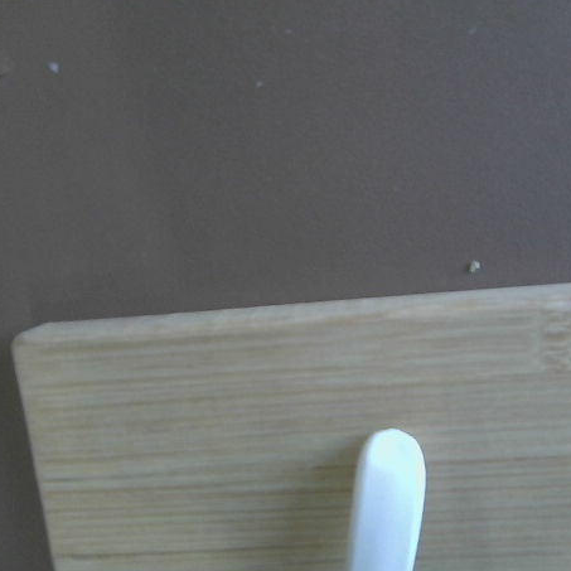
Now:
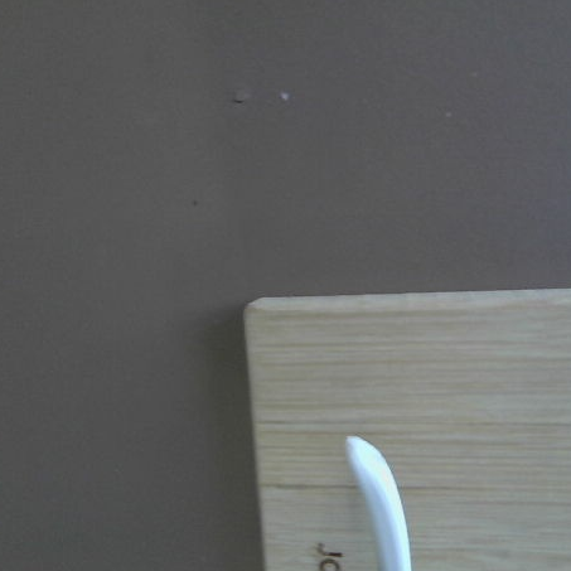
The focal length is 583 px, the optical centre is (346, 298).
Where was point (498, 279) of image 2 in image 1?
[334, 286]
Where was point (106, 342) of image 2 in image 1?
out of view
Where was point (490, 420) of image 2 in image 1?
[325, 463]
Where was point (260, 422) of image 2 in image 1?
[45, 481]
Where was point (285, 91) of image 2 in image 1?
[54, 61]
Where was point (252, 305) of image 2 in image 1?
[21, 337]
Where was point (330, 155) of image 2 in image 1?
[116, 140]
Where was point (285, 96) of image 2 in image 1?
[55, 67]
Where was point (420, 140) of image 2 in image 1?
[225, 117]
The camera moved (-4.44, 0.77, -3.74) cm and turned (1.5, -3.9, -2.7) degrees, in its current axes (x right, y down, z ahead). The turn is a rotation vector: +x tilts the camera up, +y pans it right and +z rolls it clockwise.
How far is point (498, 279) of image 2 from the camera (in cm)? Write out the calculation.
Same point in image 1: (334, 286)
Lens distortion: small
Corrected for the turn = (334, 286) rotated by (-1.5, 3.9, 2.7) degrees = (374, 302)
Parallax in x = 374 − 498 = -124 px
Pixels from centre = 374 − 346 = 28 px
Depth = (focal length × move right − pixels from centre × move ahead) / parallax = (583 × (-4.44) − 28 × (-3.74)) / (-124) = (-2588.52 − (-104.72)) / (-124) = -2483.8 / (-124) = 20.0 cm
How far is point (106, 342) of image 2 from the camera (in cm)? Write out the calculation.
Same point in image 1: out of view, so can't triangulate
Estimated depth ≈ 22.2 cm
